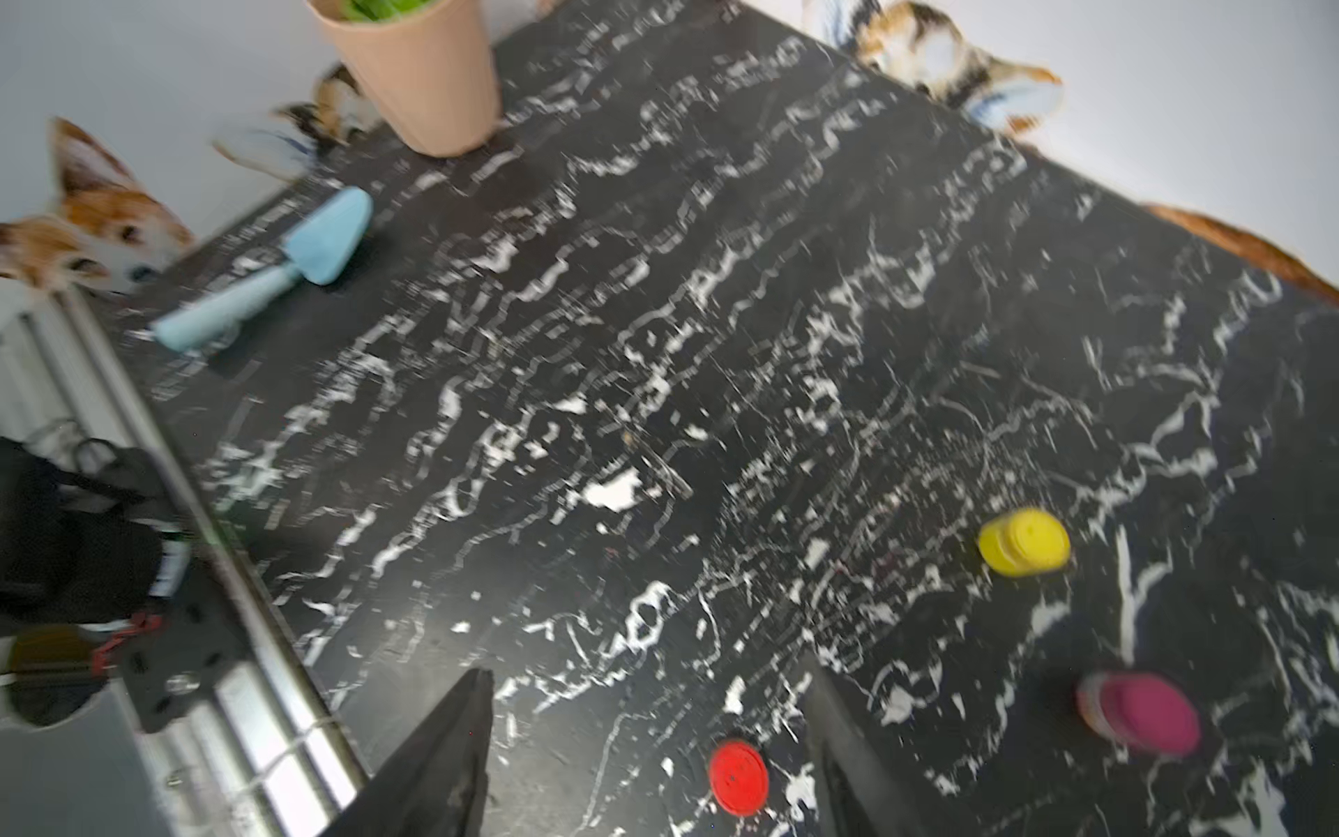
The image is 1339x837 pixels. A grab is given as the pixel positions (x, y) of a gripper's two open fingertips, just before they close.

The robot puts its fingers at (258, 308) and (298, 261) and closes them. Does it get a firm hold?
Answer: No

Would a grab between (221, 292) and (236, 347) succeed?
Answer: No

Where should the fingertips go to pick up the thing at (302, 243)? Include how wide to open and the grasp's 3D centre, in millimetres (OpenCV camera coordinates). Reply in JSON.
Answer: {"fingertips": [[268, 265], [289, 303]], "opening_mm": 52, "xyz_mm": [-333, -117, 420]}

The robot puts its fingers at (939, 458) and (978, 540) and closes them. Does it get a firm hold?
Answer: No

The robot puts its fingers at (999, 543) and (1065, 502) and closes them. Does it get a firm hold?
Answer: No

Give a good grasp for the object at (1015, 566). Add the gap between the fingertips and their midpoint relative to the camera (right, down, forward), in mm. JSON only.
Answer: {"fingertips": [[989, 502], [1031, 591]], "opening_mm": 54, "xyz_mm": [231, 72, 300]}

